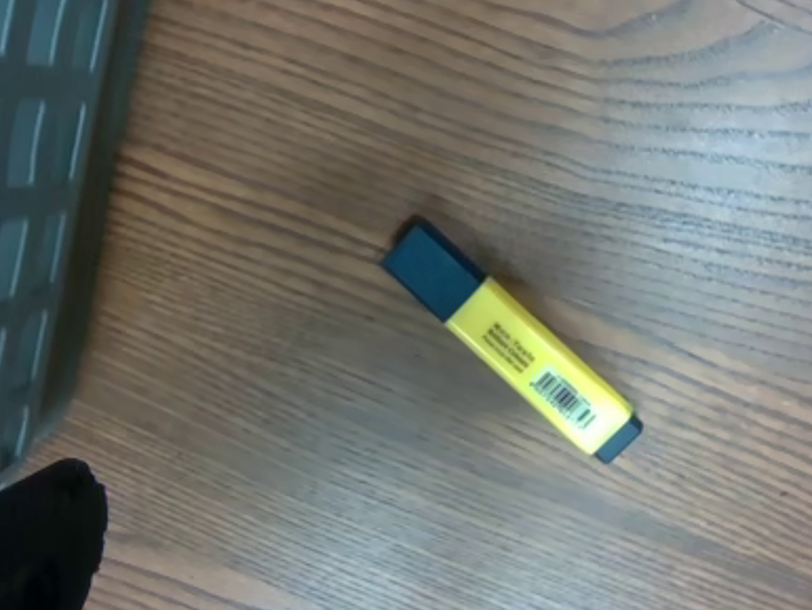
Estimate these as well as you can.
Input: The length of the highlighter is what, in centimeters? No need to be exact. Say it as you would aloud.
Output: twelve centimetres
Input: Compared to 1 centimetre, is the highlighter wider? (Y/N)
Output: Y
